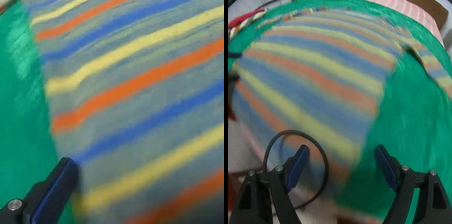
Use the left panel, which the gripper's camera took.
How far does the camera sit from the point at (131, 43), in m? roughly 0.162 m
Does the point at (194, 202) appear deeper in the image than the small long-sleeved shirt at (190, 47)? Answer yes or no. no
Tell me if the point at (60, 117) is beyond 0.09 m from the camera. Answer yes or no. yes
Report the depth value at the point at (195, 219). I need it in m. roughly 0.105 m
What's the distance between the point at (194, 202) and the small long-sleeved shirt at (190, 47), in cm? roughly 11.2 cm
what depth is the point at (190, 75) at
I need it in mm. roughly 139 mm
